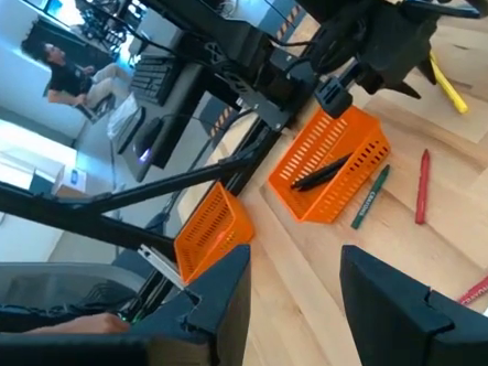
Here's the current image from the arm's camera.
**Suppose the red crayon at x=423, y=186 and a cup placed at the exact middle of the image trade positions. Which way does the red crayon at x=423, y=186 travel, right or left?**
left

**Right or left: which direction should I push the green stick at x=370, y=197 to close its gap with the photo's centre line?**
left

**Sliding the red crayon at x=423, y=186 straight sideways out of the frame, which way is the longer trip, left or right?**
left

